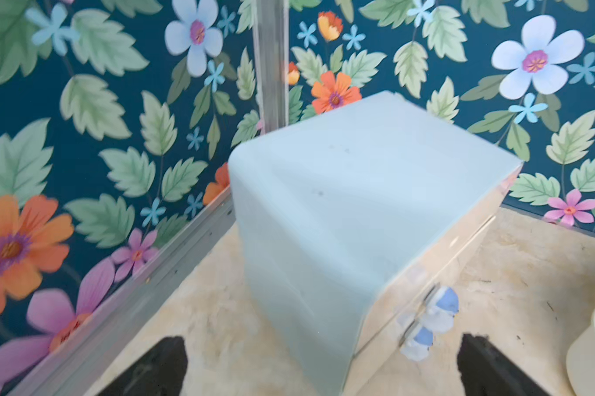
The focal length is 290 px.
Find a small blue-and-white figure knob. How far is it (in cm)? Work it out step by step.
Position in the image: (443, 302)
Endpoints: (432, 331), (449, 287)
Size in the image = √((449 − 432)² + (331 − 287)²) = 47 px
True size ≈ 3.2 cm
Depth = focal length × true size / size in the image = 290 × 3.2 / 47 = 19.7 cm
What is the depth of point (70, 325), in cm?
29.8
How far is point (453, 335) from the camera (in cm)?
28.4
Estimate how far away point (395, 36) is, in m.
0.386
